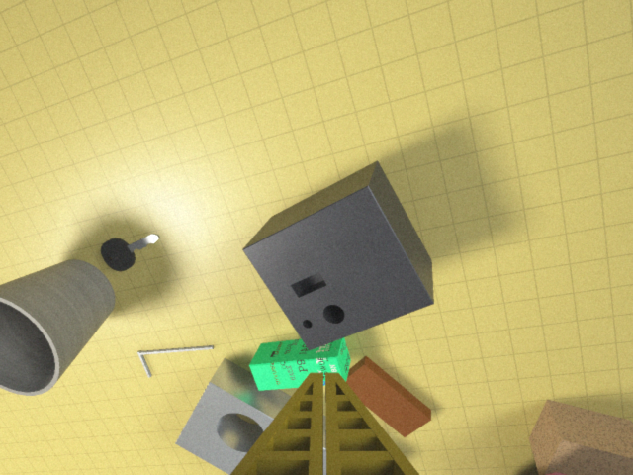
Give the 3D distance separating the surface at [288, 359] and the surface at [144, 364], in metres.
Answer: 0.140 m
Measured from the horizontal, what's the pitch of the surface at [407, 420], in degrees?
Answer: 0°
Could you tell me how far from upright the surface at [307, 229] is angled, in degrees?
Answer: 90°
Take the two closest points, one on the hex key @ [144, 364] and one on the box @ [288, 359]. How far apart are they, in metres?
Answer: 0.041 m
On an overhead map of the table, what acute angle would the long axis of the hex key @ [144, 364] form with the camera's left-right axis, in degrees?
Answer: 14°
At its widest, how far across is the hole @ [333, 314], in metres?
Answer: 0.013 m
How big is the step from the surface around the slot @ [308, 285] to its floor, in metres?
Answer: 0.010 m
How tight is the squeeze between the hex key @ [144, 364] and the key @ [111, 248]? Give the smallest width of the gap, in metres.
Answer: 0.073 m
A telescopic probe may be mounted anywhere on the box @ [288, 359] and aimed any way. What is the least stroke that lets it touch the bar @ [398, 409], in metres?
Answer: 0.005 m
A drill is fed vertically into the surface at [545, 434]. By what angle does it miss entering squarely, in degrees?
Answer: 90°
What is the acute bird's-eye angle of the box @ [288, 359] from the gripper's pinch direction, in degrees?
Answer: 15°
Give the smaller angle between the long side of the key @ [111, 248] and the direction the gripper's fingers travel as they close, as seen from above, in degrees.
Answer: 26°
